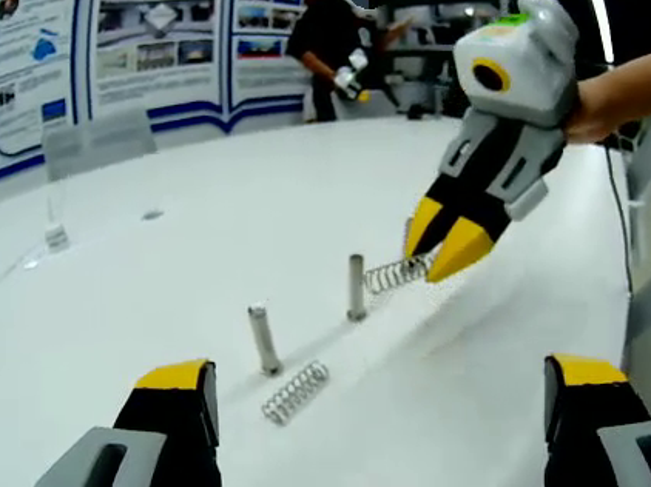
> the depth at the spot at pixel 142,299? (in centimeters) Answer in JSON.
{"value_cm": 29.6}
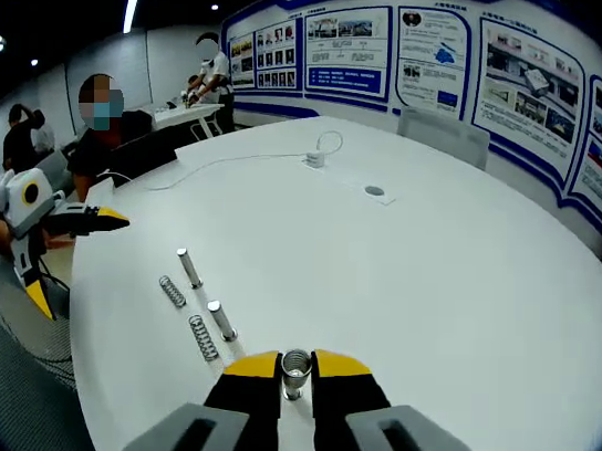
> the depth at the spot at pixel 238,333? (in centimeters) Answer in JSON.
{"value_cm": 21.6}
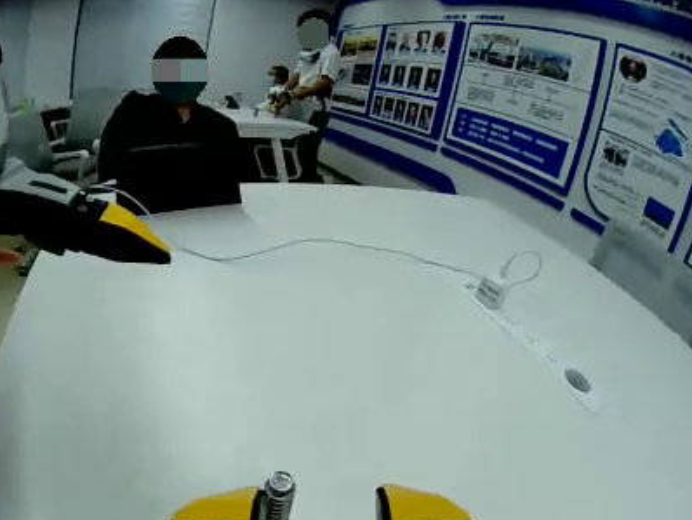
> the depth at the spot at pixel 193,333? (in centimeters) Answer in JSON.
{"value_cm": 31.5}
